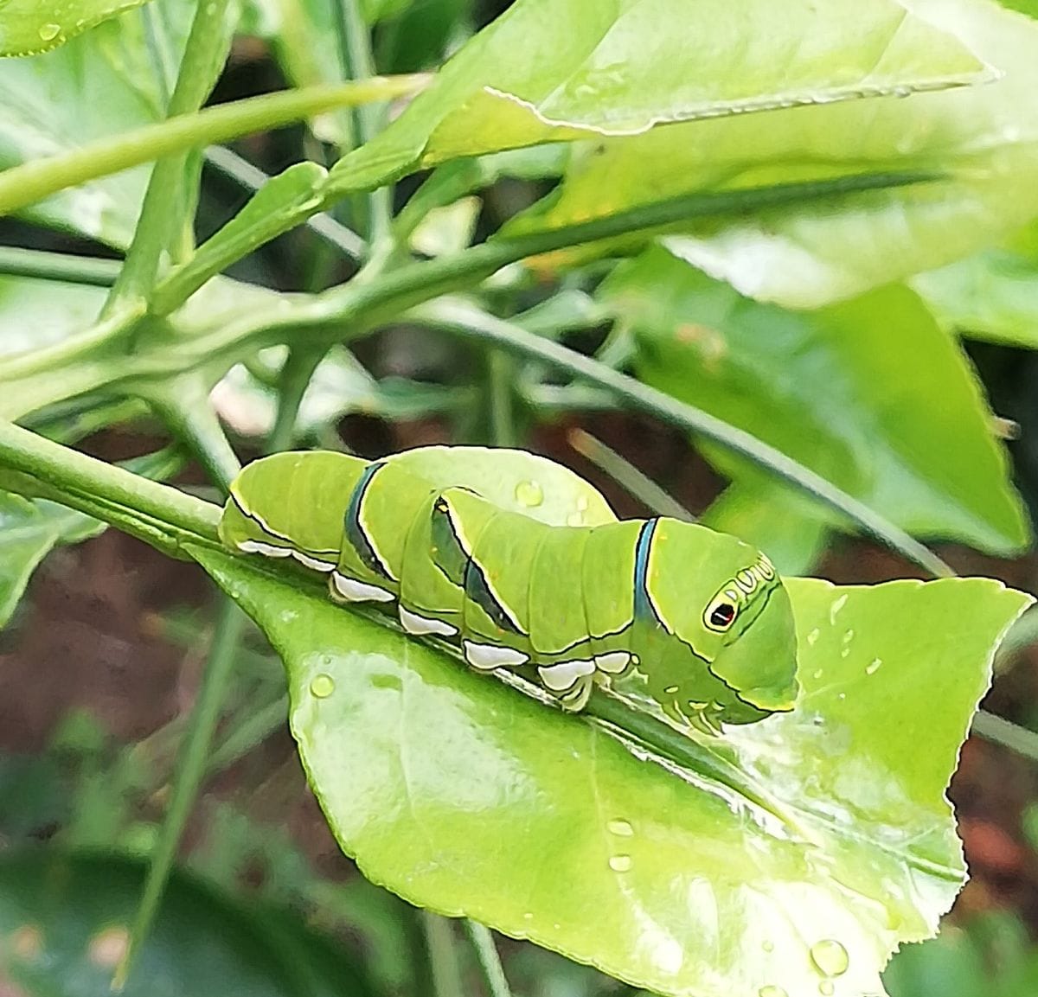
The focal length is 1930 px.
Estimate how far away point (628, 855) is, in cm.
11.8
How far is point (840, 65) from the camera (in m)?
0.119
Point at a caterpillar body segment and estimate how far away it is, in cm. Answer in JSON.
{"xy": [531, 576], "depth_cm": 13.7}
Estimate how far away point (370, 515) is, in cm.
13.9
